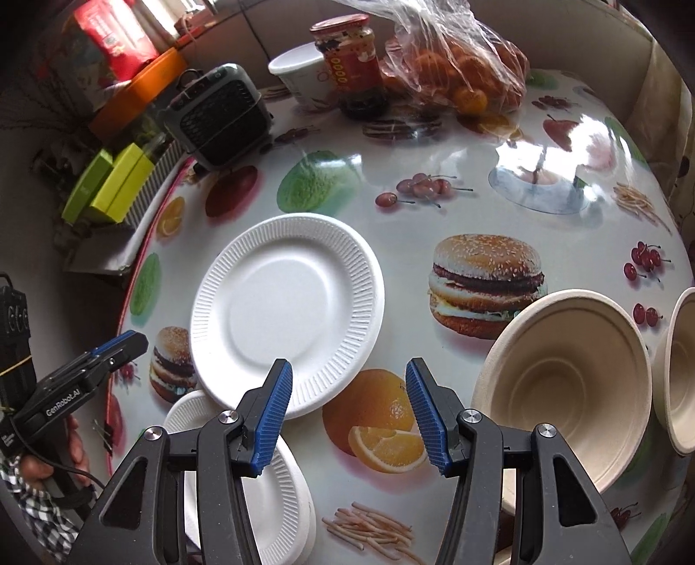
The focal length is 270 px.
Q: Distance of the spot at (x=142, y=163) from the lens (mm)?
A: Depth: 371 mm.
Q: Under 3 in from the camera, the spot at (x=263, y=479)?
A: no
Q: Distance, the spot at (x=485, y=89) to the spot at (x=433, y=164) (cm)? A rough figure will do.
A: They're about 12 cm apart.
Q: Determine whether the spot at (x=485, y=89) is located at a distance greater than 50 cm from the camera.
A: no
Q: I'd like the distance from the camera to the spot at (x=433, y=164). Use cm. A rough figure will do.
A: I'd say 23 cm.
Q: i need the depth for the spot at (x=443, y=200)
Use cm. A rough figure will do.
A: Its depth is about 21 cm.
